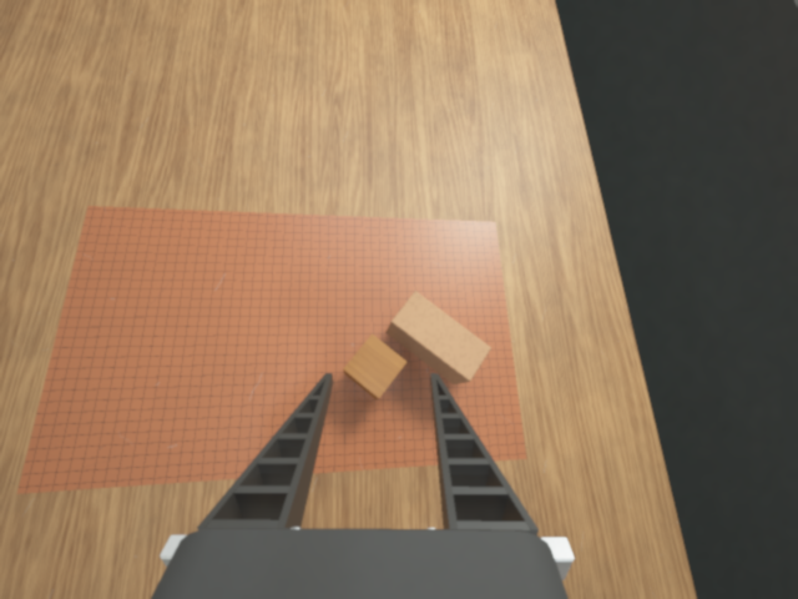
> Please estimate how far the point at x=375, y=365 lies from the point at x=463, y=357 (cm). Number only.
8
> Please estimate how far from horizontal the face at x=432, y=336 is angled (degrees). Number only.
0
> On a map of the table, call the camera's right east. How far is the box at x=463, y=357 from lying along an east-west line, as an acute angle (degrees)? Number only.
36
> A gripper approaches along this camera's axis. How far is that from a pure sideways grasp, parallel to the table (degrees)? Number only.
71
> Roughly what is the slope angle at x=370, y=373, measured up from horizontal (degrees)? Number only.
0
